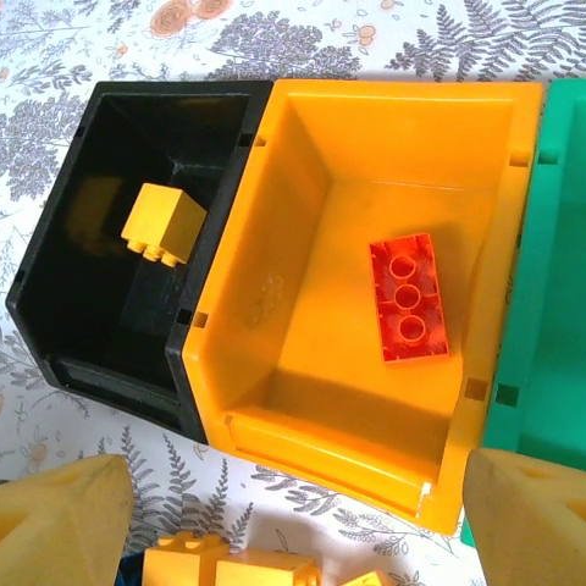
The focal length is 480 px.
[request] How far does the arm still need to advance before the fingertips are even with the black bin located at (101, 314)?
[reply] Looking down the gripper's axis, the fingertips are behind the black bin located at (101, 314) by 202 millimeters.
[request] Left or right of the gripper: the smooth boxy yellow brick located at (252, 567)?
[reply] In the photo, the smooth boxy yellow brick located at (252, 567) is found to the left of the gripper.
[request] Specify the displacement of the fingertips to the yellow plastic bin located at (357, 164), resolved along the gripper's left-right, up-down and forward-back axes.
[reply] Relative to the jaws and in their own frame, the yellow plastic bin located at (357, 164) is 37 millimeters to the right, 24 millimeters up and 200 millimeters forward.
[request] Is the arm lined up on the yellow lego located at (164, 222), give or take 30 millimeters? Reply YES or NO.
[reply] NO
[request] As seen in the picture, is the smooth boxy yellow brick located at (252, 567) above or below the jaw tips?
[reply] The smooth boxy yellow brick located at (252, 567) appears below the jaw tips in the picture.
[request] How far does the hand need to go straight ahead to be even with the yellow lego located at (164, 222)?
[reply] The forward offset of the yellow lego located at (164, 222) from the gripper's fingertips along the gripper's pointing direction is 212 millimeters.
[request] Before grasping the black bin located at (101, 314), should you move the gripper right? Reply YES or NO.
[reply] NO
